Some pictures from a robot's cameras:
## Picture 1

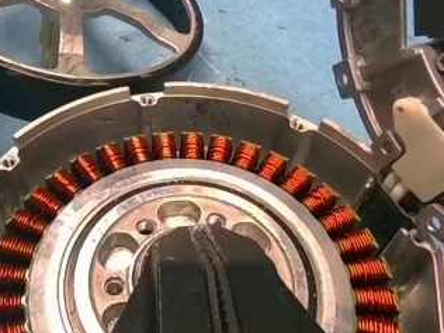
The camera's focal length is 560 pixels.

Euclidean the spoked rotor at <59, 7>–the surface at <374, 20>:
8.5 cm.
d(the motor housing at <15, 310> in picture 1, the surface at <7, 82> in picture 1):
6.1 cm.
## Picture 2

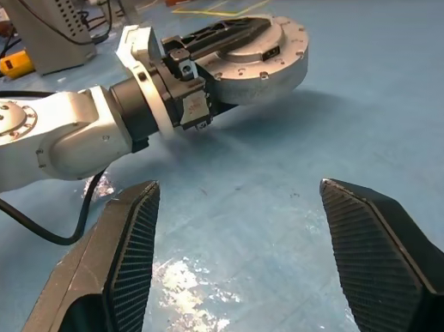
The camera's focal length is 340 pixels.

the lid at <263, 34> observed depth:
25.3 cm.
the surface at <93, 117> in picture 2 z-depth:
22.9 cm.
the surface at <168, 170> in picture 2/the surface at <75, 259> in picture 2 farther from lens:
The surface at <168, 170> in picture 2.
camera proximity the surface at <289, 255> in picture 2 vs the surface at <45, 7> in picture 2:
The surface at <289, 255> in picture 2.
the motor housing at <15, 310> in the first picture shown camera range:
10.1 cm.
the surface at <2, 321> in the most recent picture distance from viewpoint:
19.4 cm.
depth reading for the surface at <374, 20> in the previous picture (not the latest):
11.8 cm.
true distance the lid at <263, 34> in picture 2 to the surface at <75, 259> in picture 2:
22.8 cm.
